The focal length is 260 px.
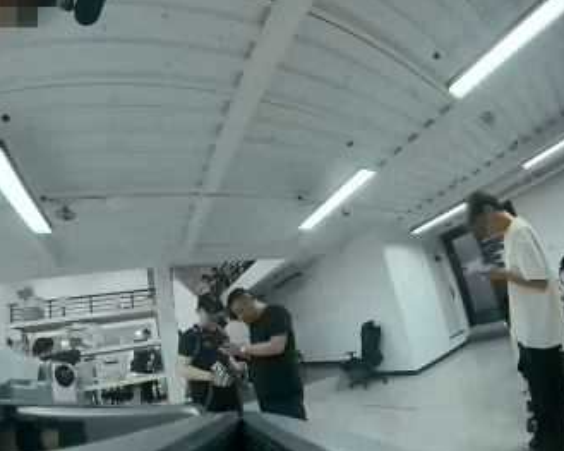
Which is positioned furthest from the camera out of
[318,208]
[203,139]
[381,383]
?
[381,383]

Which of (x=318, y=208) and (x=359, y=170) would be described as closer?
(x=359, y=170)

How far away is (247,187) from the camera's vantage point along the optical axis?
10.028 feet

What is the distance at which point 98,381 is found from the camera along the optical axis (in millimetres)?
2178

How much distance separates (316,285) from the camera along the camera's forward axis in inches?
223.25

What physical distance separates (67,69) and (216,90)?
1.02 meters

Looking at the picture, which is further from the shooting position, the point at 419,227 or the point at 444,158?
the point at 419,227

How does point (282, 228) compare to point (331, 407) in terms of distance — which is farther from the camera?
point (282, 228)

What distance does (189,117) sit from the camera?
1989 mm

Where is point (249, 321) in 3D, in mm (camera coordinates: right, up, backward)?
(-228, -687, -1768)

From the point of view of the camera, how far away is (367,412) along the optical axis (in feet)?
8.75

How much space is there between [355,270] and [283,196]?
243.9cm

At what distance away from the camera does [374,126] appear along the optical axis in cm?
264.0

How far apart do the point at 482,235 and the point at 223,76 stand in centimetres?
198.4

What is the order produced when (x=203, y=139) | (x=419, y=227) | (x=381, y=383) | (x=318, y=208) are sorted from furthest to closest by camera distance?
(x=419, y=227), (x=381, y=383), (x=318, y=208), (x=203, y=139)

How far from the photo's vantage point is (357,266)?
4978 millimetres

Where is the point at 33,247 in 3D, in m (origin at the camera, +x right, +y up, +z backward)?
(-3.183, -0.115, -2.487)

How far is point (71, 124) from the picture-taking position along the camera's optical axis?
158.6cm

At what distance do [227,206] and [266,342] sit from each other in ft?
6.74

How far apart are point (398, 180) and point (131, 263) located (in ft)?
13.29

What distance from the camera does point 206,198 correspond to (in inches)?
106.66

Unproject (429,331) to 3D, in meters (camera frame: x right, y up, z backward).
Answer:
(2.804, -1.834, -4.305)

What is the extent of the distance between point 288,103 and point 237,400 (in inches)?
96.41
